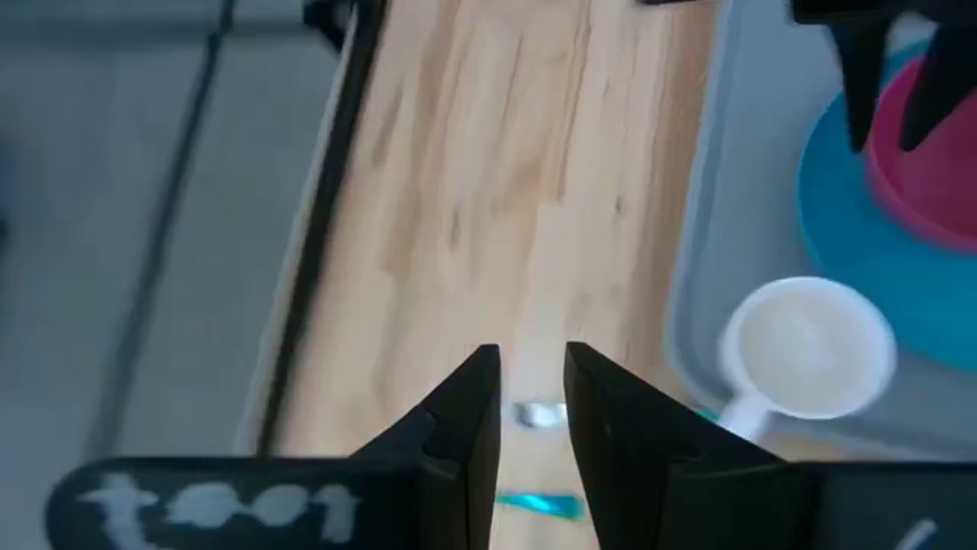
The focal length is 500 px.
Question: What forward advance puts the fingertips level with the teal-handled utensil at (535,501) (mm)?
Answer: 228

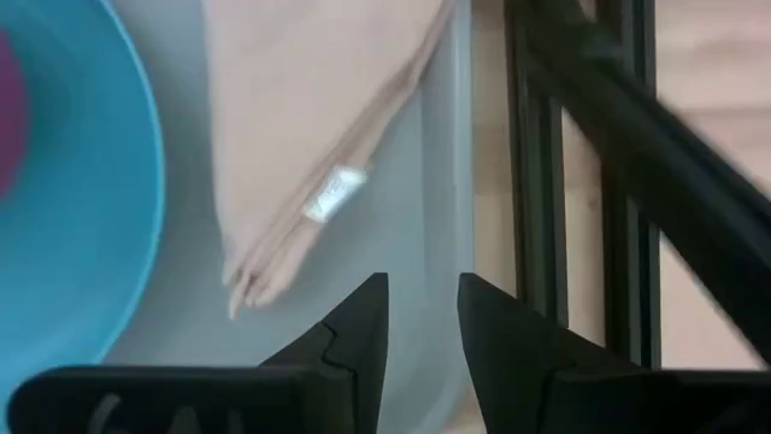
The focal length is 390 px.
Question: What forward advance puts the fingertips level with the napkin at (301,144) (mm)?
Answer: 98

